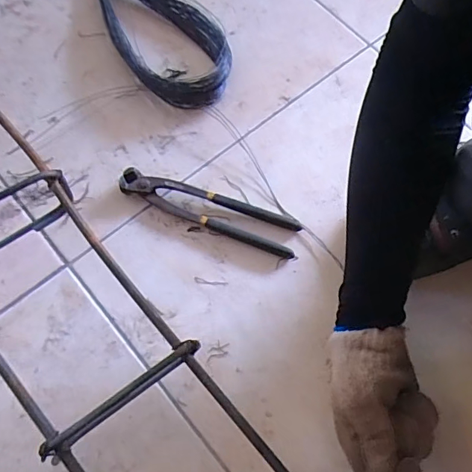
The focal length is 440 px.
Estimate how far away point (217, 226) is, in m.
0.51
